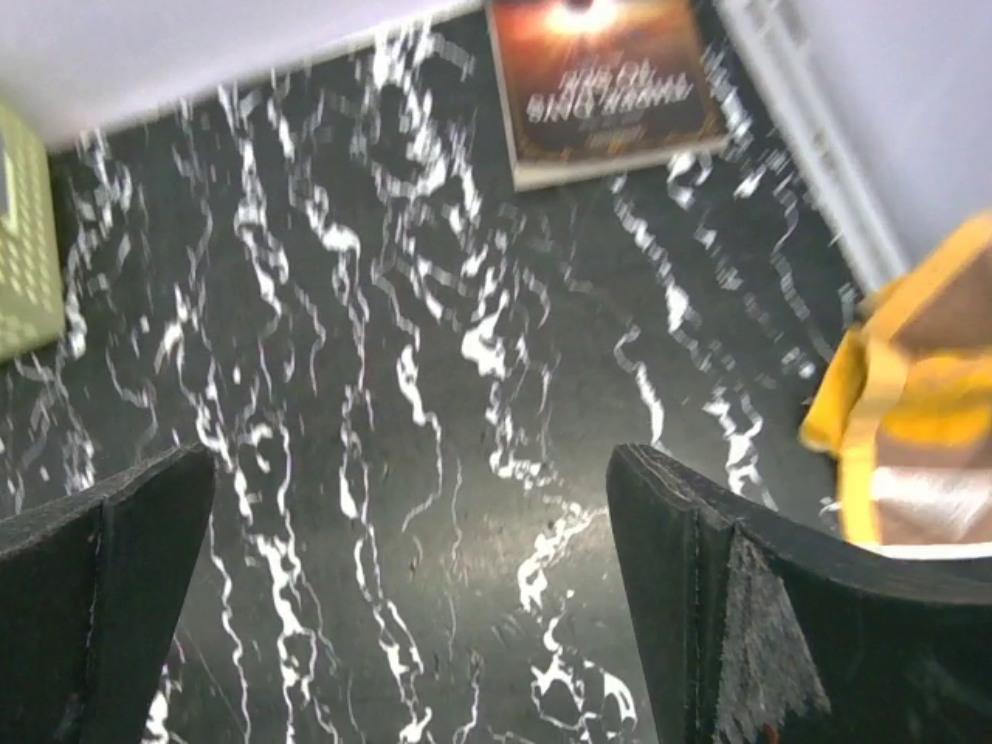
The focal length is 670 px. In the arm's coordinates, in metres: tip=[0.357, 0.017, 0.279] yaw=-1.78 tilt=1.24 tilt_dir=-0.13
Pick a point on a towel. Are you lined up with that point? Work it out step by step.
Towel: pixel (954, 417)
Spot straight below the gripper: (521, 561)
Gap right in the picture ≈ 0.232 m
Gap up in the picture ≈ 0.064 m
Picture right, in the arm's axes = (cos(yaw), sin(yaw)) = (cos(-1.78), sin(-1.78)) = (-0.208, -0.978)
Picture up, in the arm's axes = (-sin(yaw), cos(yaw)) = (0.978, -0.208)
Move = gap right · picture right + gap up · picture up = 0.232 · (-0.208, -0.978) + 0.064 · (0.978, -0.208) = (0.014, -0.240) m
Target = tip + move = (0.357, 0.017) + (0.014, -0.240) = (0.371, -0.223) m
Distance to move = √(0.014² + (-0.240)²) = 0.240 m
Lined up (within 0.02 m)? 0.240 ≥ 0.02, so no
